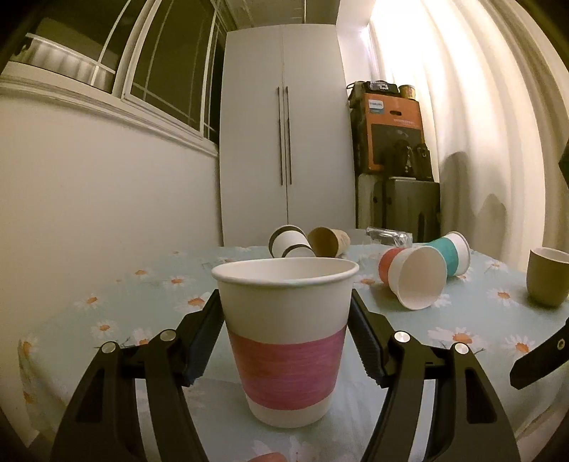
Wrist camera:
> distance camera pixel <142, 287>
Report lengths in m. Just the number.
0.300
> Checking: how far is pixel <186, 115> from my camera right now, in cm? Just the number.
111.8
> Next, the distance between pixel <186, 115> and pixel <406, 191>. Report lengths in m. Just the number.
1.366
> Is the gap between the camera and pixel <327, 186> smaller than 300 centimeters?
yes
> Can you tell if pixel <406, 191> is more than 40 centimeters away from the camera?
yes
